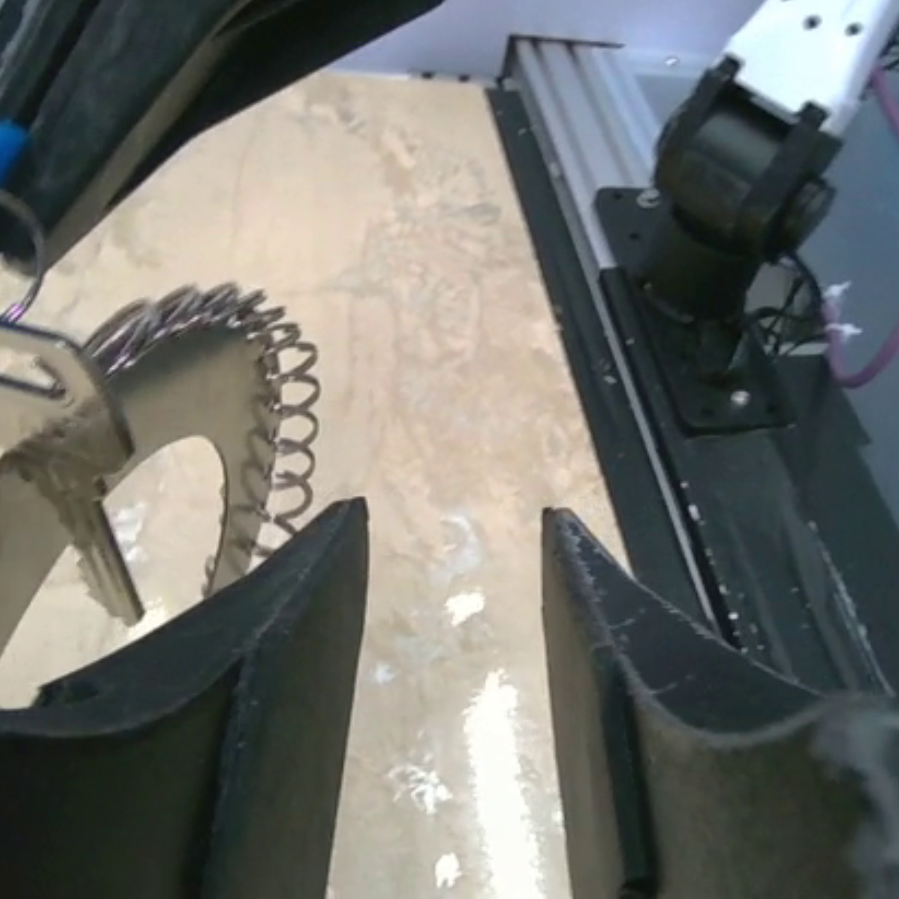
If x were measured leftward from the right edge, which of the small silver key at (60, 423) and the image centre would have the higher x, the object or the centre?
the object
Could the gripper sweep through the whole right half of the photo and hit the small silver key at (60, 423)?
no
